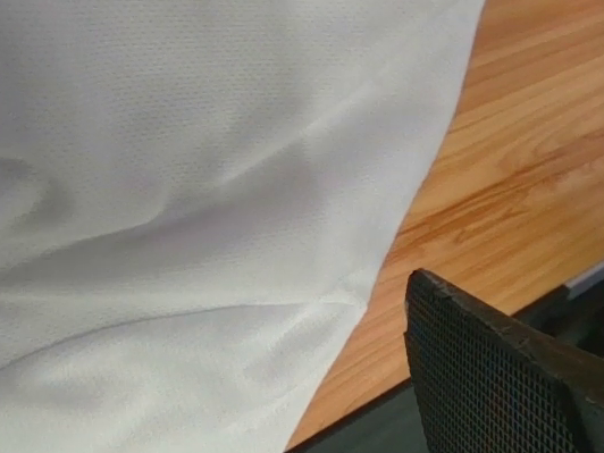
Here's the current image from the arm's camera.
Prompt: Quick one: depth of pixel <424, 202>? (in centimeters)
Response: Roughly 24.2 centimeters.

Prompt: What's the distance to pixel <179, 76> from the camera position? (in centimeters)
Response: It's about 16.0 centimeters away.

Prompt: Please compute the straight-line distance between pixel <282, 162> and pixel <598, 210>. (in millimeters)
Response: The distance is about 190 millimeters.

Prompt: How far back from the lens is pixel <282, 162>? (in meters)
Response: Maybe 0.193 meters.

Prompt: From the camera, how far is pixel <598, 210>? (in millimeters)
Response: Pixel <598, 210> sits about 332 millimeters away.

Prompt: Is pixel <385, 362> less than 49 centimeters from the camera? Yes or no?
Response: Yes.

